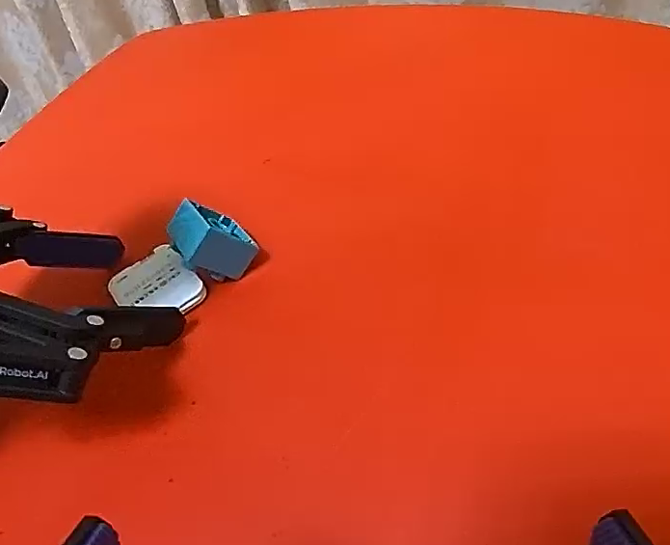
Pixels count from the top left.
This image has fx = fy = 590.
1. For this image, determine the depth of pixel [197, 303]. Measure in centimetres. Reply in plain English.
Estimated at 26.8 centimetres.
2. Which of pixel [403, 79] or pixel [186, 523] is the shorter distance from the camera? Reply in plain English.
Pixel [186, 523] is closer to the camera.
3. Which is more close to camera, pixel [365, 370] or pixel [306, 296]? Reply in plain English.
I'd say pixel [365, 370].
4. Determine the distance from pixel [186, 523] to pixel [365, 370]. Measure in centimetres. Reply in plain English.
Looks like 8.9 centimetres.
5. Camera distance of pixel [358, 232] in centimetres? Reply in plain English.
About 28.2 centimetres.
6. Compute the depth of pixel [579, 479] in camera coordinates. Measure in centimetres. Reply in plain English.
Around 17.5 centimetres.
